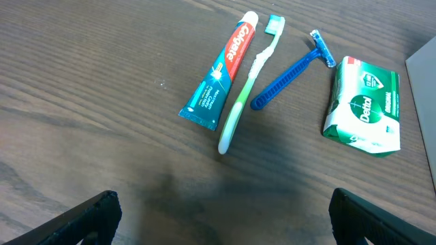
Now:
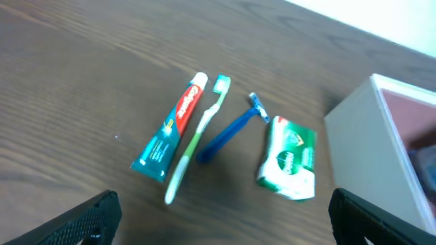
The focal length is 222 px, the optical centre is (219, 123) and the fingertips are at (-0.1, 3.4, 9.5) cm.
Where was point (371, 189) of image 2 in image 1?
out of view
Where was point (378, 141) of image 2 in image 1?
out of view
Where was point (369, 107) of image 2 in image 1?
out of view
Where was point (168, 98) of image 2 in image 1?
[214, 42]
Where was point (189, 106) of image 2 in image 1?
[240, 48]
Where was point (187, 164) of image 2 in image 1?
[240, 112]
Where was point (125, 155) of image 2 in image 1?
[171, 102]
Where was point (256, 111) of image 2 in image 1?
[318, 53]
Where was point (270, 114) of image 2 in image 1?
[335, 57]
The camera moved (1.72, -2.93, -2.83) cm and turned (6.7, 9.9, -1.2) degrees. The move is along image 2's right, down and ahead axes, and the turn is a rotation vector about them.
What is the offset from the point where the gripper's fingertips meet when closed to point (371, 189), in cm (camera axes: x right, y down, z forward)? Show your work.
Same point in image 1: out of view, so can't triangulate
Depth: about 21.2 cm
Right of the camera: about 14.7 cm
Down from the camera: about 6.4 cm
Offset = (right, down, depth) - fingertips = (14.7, 6.4, 21.2) - (-0.1, 3.4, 9.5) = (14.8, 3.0, 11.7) cm
Is that point where the fingertips would close? no
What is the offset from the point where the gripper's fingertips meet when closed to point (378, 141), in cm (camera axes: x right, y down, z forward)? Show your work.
Same point in image 1: out of view, so can't triangulate
Depth: about 22.0 cm
Right of the camera: about 16.0 cm
Down from the camera: about 1.9 cm
Offset = (right, down, depth) - fingertips = (16.0, 1.9, 22.0) - (-0.1, 3.4, 9.5) = (16.1, -1.5, 12.5) cm
Is that point where the fingertips would close? no
